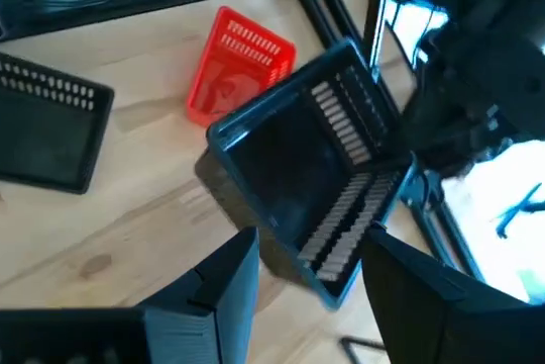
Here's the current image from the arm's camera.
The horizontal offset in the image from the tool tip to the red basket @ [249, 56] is 2 inches left.
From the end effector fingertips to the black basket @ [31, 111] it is 14 inches.
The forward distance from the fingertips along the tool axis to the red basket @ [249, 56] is 16 inches.
